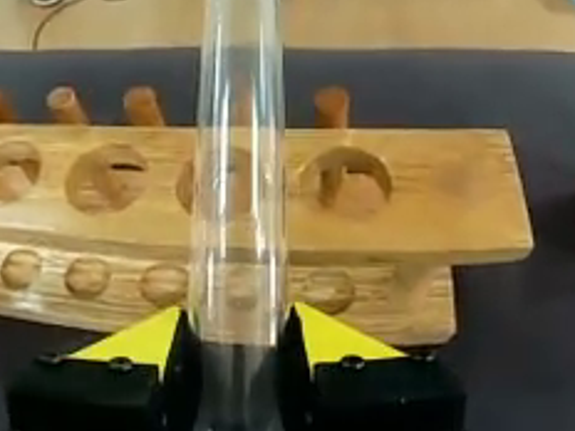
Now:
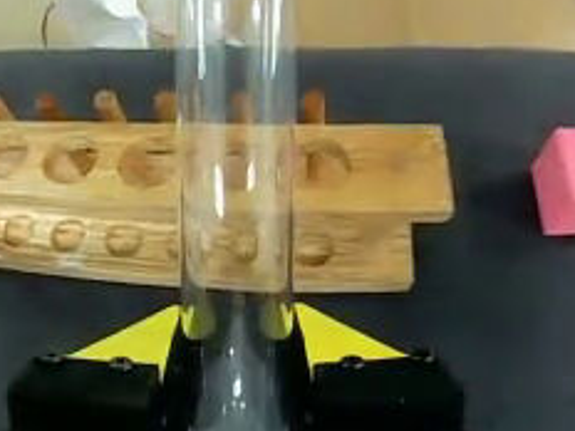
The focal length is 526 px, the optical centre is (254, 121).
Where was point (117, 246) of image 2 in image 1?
[80, 285]
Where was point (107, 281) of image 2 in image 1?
[67, 326]
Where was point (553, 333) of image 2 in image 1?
out of view
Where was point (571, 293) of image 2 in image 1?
out of view
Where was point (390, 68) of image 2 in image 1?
[415, 71]
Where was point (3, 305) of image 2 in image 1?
out of view
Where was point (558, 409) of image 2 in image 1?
out of view
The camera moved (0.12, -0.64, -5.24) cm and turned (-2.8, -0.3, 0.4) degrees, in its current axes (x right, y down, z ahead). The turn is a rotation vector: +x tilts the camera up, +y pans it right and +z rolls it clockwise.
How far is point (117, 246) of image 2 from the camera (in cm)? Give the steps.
Same point in image 1: (80, 285)
Lens distortion: too large to triangulate
Estimated depth ≈ 24.1 cm
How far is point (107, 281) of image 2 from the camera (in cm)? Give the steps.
Same point in image 1: (67, 326)
Lens distortion: too large to triangulate
Estimated depth ≈ 24.1 cm
